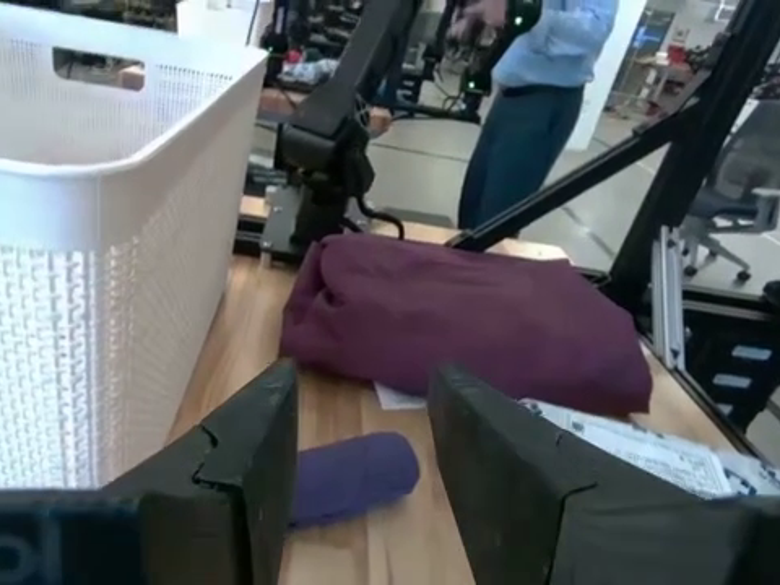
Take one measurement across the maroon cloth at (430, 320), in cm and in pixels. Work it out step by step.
Actual size ≈ 30.4 cm
Edges: (288, 301), (639, 349)
Size in the image = √((639 - 288)² + (349 - 301)²) = 354 px
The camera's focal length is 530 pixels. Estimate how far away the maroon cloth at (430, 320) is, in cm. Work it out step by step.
Depth = focal length × actual size / size in the image = 530 × 30.4 / 354 = 45.5 cm
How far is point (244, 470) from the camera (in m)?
0.062
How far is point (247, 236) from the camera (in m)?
0.607
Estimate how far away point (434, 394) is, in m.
0.104
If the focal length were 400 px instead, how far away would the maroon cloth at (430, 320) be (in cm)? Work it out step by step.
Depth = focal length × actual size / size in the image = 400 × 30.4 / 354 = 34.4 cm
